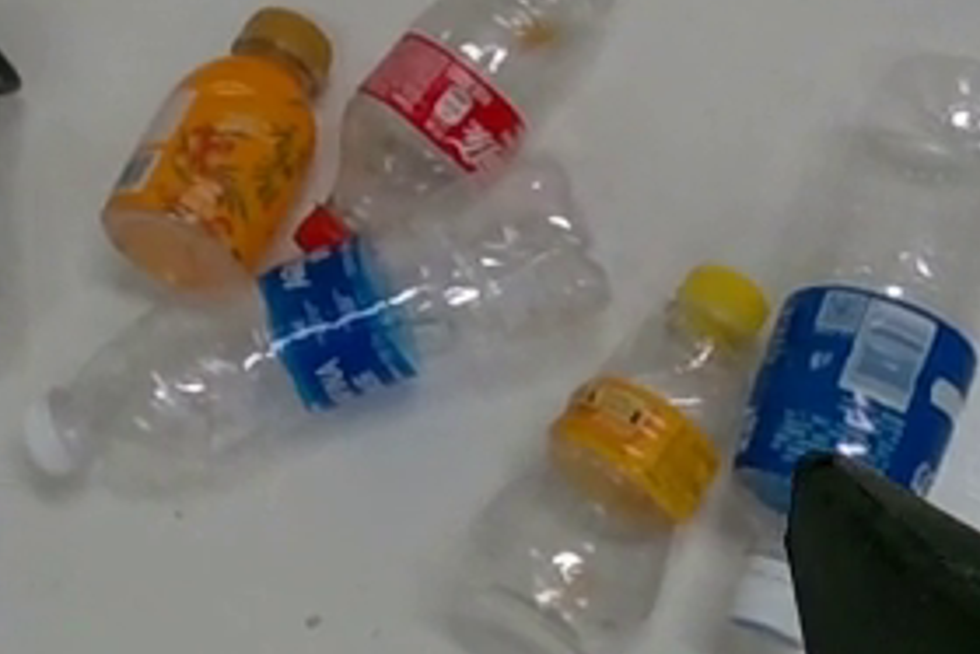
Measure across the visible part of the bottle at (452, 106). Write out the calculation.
Actual size ~ 6.2 cm
Edge pixels: (387, 57), (515, 153)
Size in the image = sqrt((515 - 387)**2 + (153 - 57)**2) = 160 px
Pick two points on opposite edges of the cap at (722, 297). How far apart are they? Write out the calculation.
Actual size ~ 3.1 cm
Edge pixels: (689, 271), (758, 326)
Size in the image = sqrt((758 - 689)**2 + (326 - 271)**2) = 88 px
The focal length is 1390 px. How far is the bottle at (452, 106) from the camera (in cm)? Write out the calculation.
Depth = focal length * actual size / size in the image = 1390 * 6.2 / 160 = 53.9 cm
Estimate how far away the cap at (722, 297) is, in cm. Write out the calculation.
Depth = focal length * actual size / size in the image = 1390 * 3.1 / 88 = 49.0 cm
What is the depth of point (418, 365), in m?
0.509
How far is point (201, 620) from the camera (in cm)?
51.8
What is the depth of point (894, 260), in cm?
49.6
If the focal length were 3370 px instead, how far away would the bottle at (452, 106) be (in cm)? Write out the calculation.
Depth = focal length * actual size / size in the image = 3370 * 6.2 / 160 = 130.6 cm
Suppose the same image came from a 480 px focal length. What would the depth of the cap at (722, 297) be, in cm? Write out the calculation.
Depth = focal length * actual size / size in the image = 480 * 3.1 / 88 = 16.9 cm
